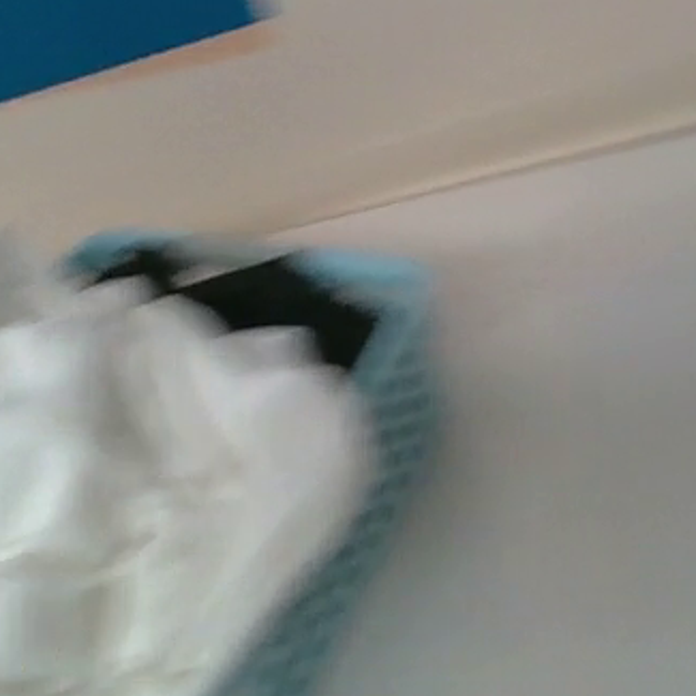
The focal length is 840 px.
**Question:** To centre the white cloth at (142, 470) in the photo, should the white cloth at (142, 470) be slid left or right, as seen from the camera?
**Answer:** Right.

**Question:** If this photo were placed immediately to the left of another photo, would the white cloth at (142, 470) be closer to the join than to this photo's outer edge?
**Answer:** No.

